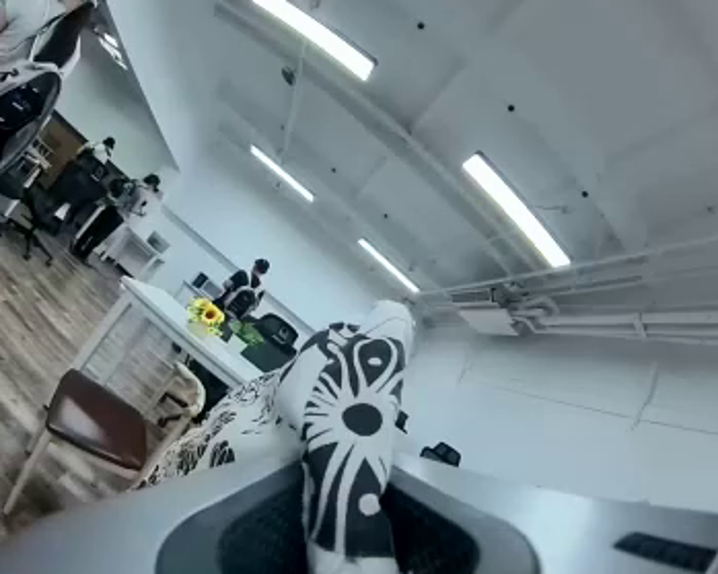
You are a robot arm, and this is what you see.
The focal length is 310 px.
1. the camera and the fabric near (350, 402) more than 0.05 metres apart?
Yes
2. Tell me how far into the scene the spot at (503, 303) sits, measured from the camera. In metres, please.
The depth is 3.76 metres.
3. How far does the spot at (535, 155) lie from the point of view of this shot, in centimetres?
About 261 centimetres from the camera.
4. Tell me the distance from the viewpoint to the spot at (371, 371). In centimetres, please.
Its depth is about 10 centimetres.
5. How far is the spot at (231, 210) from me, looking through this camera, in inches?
That's 206 inches.
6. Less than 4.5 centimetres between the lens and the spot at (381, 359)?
No
